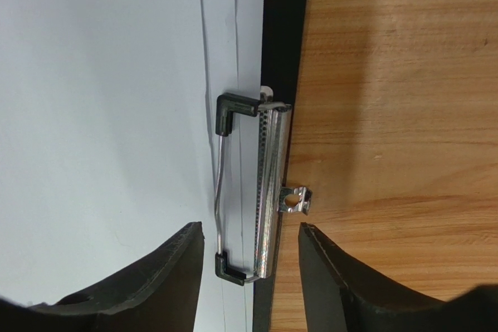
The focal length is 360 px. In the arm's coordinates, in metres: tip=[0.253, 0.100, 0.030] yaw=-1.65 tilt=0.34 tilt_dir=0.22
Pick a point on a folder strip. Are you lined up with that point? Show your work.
Folder strip: at (282, 42)
Spot straight below the gripper: (252, 210)
Error right in the image ≈ 0.011 m
Error up in the image ≈ 0.071 m
Image right, in the arm's axes = (cos(yaw), sin(yaw)) = (cos(-1.65), sin(-1.65)) = (-0.079, -0.997)
Image up, in the arm's axes = (-sin(yaw), cos(yaw)) = (0.997, -0.079)
Move = error right * image right + error up * image up = 0.011 * (-0.079, -0.997) + 0.071 * (0.997, -0.079) = (0.070, -0.017) m
Goal = tip + move = (0.253, 0.100) + (0.070, -0.017) = (0.323, 0.083) m
Distance to move = sqrt(0.070^2 + (-0.017)^2) = 0.072 m
Lined up (within 0.02 m)? 0.072 >= 0.02, so no
